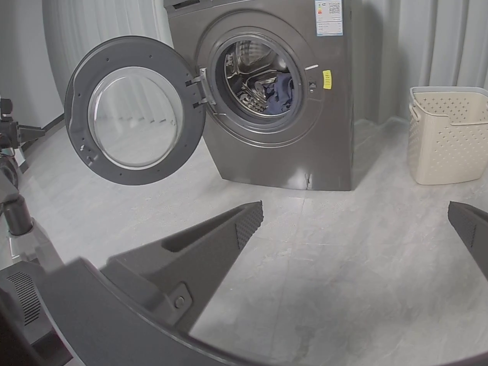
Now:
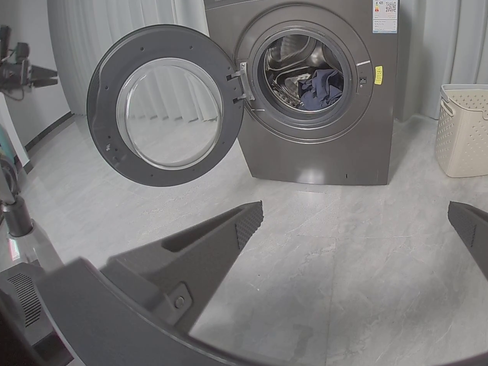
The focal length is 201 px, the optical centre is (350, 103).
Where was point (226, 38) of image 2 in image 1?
[185, 45]
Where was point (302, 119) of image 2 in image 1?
[261, 123]
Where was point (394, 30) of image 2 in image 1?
[339, 32]
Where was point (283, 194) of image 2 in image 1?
[251, 197]
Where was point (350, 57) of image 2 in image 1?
[298, 61]
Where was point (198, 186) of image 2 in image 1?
[173, 187]
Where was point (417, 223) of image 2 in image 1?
[377, 232]
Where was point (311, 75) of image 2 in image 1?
[274, 79]
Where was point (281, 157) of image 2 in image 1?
[245, 161]
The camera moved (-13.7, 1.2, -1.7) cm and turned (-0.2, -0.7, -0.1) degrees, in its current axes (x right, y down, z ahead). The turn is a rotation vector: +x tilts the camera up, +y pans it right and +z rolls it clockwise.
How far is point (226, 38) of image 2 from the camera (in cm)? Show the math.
In image 1: (185, 45)
Lens distortion: too large to triangulate
Depth ≈ 54.6 cm
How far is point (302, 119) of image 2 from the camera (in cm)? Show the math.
In image 1: (261, 123)
Lens distortion: too large to triangulate
Depth ≈ 67.2 cm
